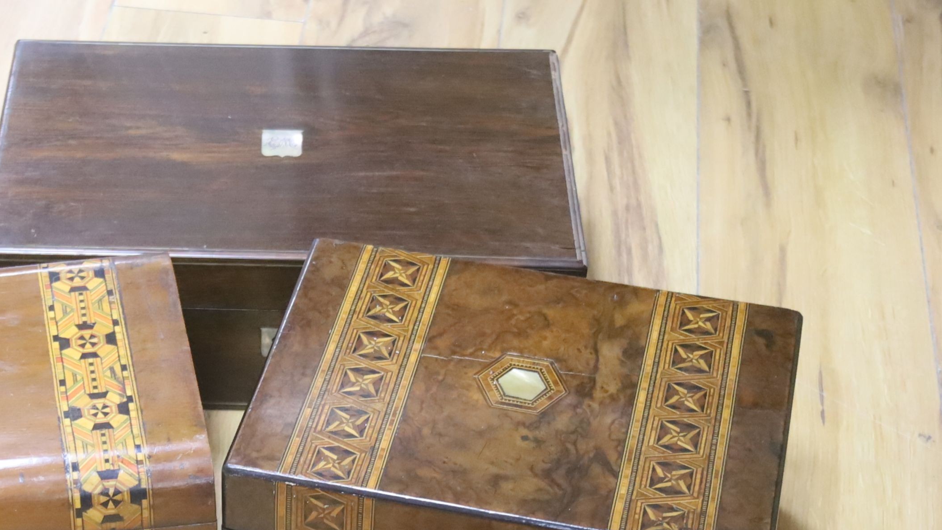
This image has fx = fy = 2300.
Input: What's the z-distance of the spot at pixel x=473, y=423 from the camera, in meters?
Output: 1.266 meters.
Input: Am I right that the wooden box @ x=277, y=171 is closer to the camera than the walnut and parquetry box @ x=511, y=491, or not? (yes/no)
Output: No.
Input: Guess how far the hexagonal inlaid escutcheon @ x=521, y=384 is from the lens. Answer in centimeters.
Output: 128.9 centimeters.
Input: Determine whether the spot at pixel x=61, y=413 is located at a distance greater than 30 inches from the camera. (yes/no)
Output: Yes.
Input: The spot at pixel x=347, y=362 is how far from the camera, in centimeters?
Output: 130.2 centimeters.
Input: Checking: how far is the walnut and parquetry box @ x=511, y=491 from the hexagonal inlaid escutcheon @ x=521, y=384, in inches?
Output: 3.3 inches.
